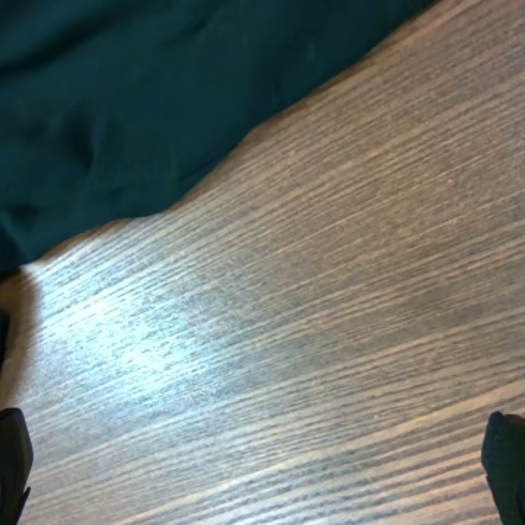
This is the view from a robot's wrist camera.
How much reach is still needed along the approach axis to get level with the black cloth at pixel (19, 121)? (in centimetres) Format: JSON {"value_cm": 15.7}
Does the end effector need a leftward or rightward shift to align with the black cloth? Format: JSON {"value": "left"}
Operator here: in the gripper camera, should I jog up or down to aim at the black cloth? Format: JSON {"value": "up"}
